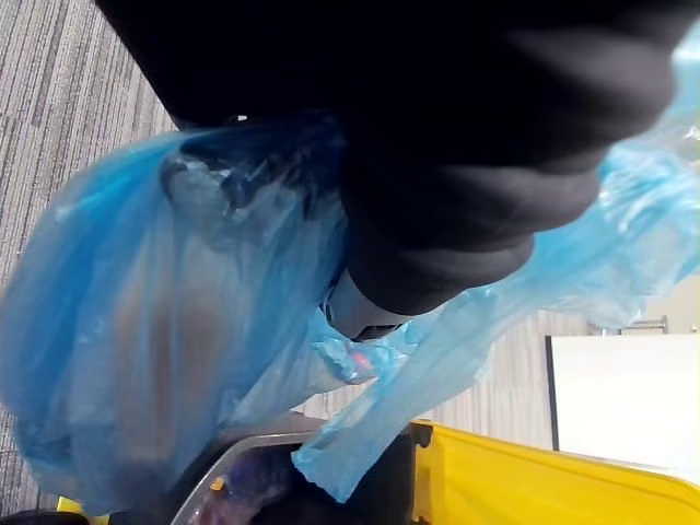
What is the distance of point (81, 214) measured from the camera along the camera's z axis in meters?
0.091

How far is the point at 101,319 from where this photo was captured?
0.344ft

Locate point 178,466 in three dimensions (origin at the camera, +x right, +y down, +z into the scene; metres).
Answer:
(-0.079, 0.086, 0.147)

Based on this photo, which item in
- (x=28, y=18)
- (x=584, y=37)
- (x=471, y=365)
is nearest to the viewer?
(x=584, y=37)

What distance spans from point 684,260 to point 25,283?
20.9 centimetres

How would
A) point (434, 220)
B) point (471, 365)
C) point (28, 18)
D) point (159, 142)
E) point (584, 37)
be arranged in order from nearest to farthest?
point (584, 37), point (434, 220), point (159, 142), point (471, 365), point (28, 18)

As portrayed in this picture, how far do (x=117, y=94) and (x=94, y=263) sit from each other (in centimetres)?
65.6

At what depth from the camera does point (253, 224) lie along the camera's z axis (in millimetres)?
94

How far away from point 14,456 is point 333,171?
639 millimetres

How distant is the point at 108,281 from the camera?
10.0 cm

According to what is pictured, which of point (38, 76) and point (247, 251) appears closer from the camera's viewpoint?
point (247, 251)

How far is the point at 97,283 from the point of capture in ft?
0.328

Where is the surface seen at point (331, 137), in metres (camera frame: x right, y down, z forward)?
(-0.006, -0.034, 0.083)

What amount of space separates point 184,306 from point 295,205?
50 mm

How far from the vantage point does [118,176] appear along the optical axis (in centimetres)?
8.7

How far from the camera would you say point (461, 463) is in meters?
0.411

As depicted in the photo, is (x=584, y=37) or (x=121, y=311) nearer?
(x=584, y=37)

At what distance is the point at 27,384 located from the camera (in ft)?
0.372

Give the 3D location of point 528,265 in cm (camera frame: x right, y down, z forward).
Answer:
(5.7, -0.2, 11.0)

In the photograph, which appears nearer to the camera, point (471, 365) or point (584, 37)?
point (584, 37)

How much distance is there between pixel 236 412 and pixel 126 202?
8.9cm

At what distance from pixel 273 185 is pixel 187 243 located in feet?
0.105

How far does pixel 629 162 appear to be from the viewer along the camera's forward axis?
0.106m
